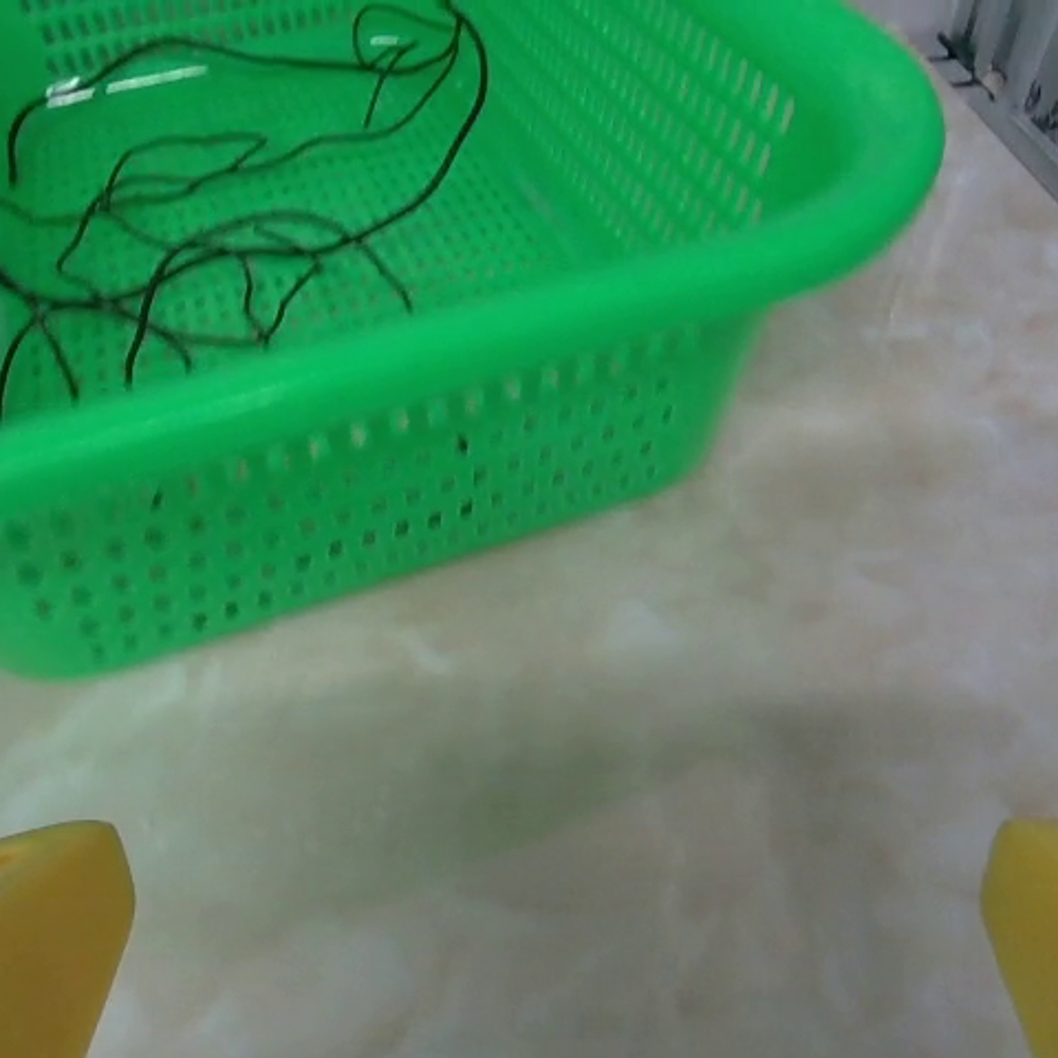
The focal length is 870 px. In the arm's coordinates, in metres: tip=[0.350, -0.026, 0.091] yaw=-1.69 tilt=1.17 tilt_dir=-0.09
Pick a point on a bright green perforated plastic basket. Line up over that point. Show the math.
Bright green perforated plastic basket: pixel (679, 164)
Going straight down, the gripper lands at: (581, 1032)
Offset right in the image ≈ 0.033 m
Offset up in the image ≈ 0.203 m
Image right, in the arm's axes = (cos(yaw), sin(yaw)) = (cos(-1.69), sin(-1.69)) = (-0.119, -0.993)
Image up, in the arm's axes = (-sin(yaw), cos(yaw)) = (0.993, -0.119)
Move = offset right · image right + offset up · image up = 0.033 · (-0.119, -0.993) + 0.203 · (0.993, -0.119) = (0.198, -0.057) m
Goal = tip + move = (0.350, -0.026) + (0.198, -0.057) = (0.548, -0.083) m
Length of the move = √(0.198² + (-0.057)²) = 0.206 m
Lined up before moving (within 0.02 m)? 0.206 ≥ 0.02, so no
